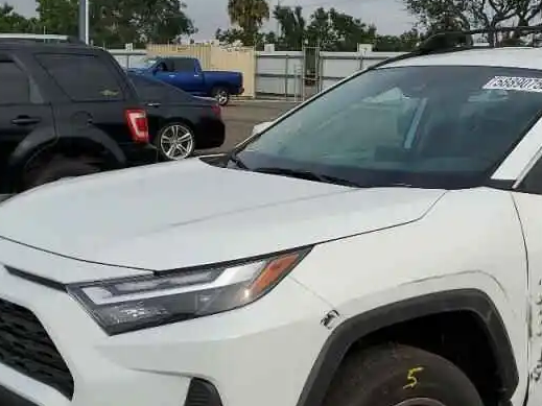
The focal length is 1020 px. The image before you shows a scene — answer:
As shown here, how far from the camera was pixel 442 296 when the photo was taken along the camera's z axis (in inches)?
122

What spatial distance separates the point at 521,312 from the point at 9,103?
21.3 ft

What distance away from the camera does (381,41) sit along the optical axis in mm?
63766

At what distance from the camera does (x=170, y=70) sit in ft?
116

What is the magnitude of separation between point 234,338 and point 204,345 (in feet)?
0.27

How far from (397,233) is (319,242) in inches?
10.9

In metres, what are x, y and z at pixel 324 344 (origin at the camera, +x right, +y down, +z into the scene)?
(0.15, 0.40, 2.87)

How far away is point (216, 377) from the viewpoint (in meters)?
2.75

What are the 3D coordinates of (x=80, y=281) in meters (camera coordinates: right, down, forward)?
(-0.52, 0.22, 2.92)

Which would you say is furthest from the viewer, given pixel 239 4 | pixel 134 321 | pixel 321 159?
pixel 239 4

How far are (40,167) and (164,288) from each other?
6.33 m

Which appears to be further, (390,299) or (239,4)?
(239,4)

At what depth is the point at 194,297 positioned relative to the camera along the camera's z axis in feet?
9.23

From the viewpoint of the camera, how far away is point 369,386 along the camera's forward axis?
2953 mm

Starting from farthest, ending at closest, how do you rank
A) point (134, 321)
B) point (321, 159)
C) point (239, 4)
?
point (239, 4)
point (321, 159)
point (134, 321)

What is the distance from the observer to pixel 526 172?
11.3 feet

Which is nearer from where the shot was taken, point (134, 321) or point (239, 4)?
point (134, 321)

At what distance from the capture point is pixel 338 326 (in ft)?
9.49

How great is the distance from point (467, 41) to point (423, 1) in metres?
42.5

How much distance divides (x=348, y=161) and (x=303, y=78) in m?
40.2

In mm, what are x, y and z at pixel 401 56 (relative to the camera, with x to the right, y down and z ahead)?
(625, -701, 4851)

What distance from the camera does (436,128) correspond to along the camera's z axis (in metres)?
3.89

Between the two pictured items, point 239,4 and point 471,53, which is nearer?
point 471,53
